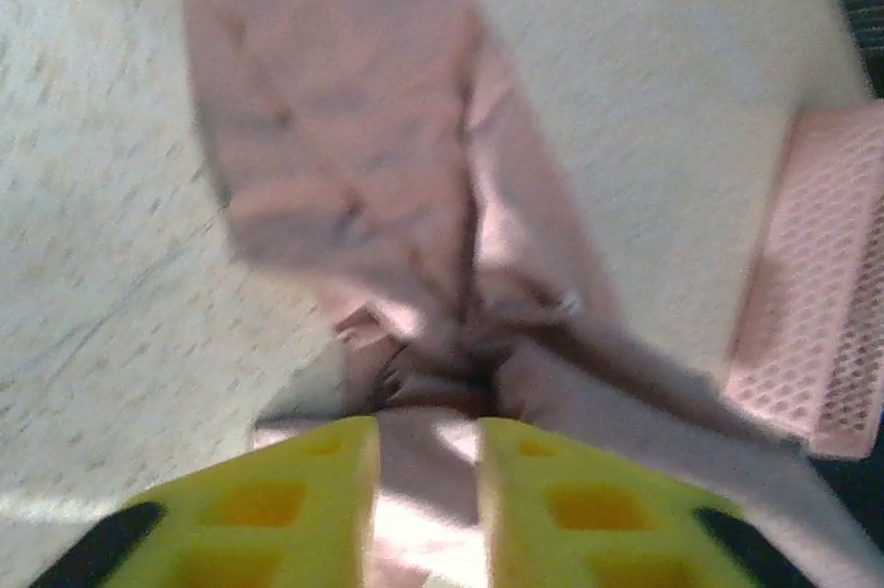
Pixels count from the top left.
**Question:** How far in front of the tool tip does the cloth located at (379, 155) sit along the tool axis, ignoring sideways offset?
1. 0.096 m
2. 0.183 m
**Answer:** 2

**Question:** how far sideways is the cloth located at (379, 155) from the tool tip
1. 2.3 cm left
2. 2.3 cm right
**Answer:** 1

